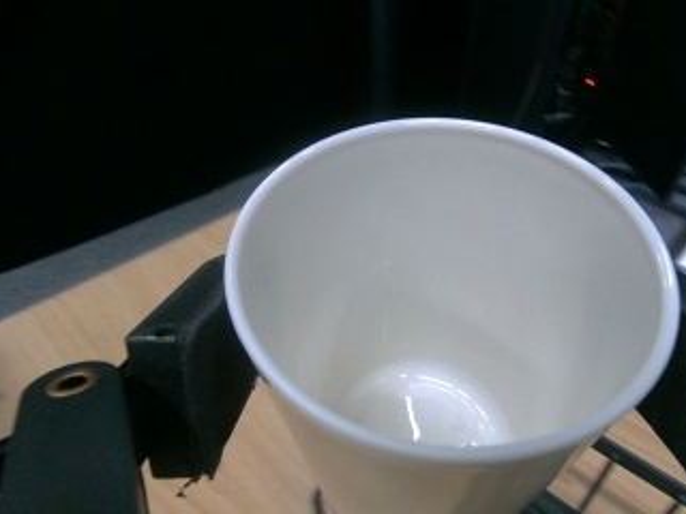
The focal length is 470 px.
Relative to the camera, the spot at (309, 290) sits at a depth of 4.1 inches.
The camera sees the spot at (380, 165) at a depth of 3.8 inches.
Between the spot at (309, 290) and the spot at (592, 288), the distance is 2.3 inches.
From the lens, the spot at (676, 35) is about 50.1 inches away.
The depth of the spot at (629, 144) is 60.2 inches.
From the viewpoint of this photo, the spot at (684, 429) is 2.8 inches away.
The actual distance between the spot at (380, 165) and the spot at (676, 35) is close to 64.9 inches.
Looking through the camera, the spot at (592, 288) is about 3.4 inches away.
